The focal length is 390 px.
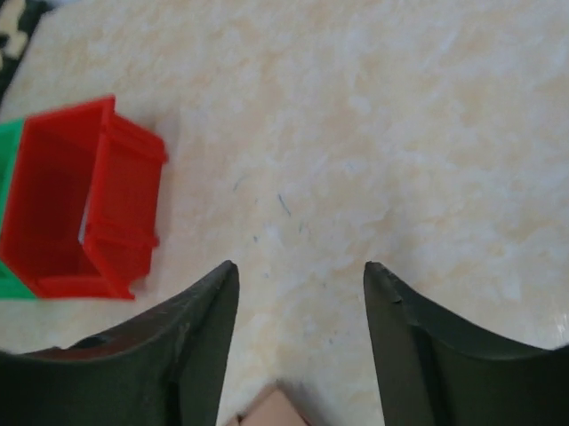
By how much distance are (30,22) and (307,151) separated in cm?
52.8

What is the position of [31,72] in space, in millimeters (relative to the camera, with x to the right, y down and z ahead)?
(-365, -204, 580)

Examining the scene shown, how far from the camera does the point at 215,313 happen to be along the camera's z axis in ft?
0.369

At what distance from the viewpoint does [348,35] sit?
35.3 cm

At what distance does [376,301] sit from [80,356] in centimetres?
8.5

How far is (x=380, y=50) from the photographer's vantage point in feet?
1.099

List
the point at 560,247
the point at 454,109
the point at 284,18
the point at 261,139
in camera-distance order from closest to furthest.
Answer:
the point at 560,247, the point at 454,109, the point at 261,139, the point at 284,18

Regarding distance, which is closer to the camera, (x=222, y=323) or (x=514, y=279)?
(x=222, y=323)

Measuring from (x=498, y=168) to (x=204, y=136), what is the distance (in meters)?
0.275

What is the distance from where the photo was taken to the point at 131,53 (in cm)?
49.0

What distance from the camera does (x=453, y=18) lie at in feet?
1.021

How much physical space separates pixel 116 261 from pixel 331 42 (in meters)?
0.278

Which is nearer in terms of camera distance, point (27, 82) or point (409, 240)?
point (409, 240)

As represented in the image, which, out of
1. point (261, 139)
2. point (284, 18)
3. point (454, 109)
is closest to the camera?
point (454, 109)

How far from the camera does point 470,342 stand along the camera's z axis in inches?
2.74

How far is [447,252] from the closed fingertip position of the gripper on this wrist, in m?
0.163

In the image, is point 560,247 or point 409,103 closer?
point 560,247

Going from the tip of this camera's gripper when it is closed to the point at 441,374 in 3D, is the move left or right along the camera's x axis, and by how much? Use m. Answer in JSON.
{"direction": "right", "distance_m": 0.020}

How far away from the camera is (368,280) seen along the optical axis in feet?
0.449

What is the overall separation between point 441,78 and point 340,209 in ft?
0.439

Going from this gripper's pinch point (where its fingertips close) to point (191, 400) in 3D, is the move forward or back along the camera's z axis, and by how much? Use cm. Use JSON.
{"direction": "back", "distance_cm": 5.9}

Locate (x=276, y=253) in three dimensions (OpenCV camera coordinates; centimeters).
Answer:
(-0.6, 3.5, 33.0)

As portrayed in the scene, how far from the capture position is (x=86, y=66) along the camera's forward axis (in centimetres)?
52.5

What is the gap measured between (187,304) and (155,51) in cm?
44.8

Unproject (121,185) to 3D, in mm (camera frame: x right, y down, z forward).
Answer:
(-146, -24, 356)

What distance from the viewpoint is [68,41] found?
558 millimetres

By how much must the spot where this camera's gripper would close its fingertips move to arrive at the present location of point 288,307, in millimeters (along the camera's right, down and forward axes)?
(-3, 56, 164)
